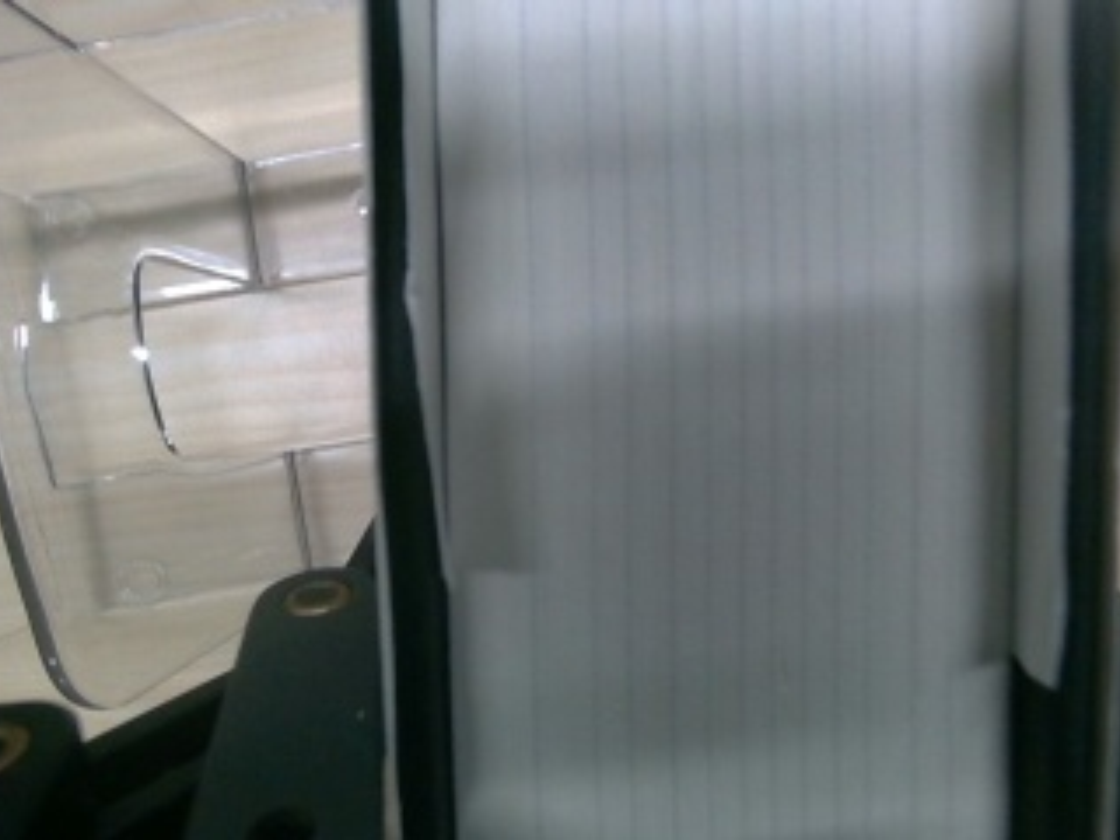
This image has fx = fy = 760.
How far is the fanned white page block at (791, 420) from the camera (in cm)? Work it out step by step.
True size: about 4.4 cm
Opposite edges: (435, 420), (1016, 420)
Apparent size = 1016 - 435 = 581 px
Depth = focal length * true size / apparent size = 760 * 4.4 / 581 = 5.8 cm
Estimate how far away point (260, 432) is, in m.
0.25
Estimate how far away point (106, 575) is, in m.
0.26
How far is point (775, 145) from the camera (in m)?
0.06
